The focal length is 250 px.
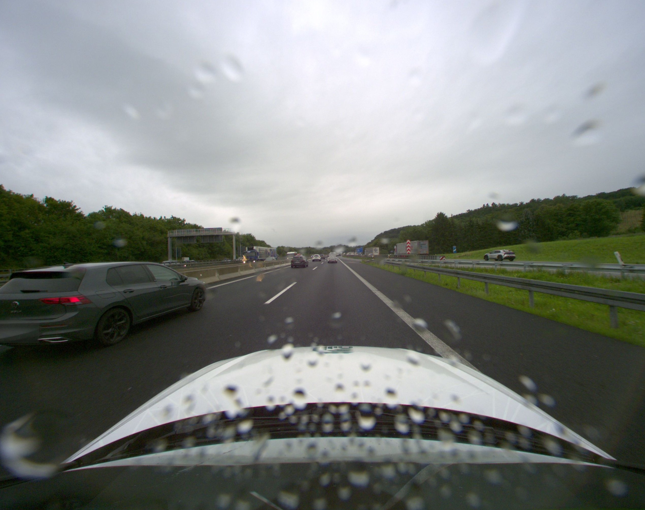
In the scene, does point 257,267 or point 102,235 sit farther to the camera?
point 102,235

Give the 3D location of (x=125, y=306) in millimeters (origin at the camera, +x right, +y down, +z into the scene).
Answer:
(-3649, 949, 4695)

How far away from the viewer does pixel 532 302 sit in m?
7.23

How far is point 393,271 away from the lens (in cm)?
2079

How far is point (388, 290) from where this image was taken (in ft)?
33.5

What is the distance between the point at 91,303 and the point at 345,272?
1796cm

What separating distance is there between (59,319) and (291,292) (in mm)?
7109

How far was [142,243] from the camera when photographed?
2193 inches

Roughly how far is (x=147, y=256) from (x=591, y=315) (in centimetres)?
7142

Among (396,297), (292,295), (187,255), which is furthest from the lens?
(187,255)

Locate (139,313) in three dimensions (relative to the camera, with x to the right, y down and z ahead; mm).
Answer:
(-3715, 1178, 5137)

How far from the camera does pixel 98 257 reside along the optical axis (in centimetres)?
4672

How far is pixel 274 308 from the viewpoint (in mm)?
7196

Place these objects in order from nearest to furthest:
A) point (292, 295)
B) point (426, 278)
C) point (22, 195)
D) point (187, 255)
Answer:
point (292, 295), point (426, 278), point (22, 195), point (187, 255)

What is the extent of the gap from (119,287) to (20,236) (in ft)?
171

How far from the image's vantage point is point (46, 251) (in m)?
38.6

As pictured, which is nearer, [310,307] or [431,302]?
[310,307]

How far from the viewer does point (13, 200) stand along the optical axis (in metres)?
37.5

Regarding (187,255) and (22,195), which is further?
(187,255)

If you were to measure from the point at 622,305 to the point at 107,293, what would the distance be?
937cm

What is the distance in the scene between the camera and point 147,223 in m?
61.7

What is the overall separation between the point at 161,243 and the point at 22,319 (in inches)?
2729

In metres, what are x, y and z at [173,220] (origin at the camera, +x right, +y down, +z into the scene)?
(-44.91, -10.45, 75.66)
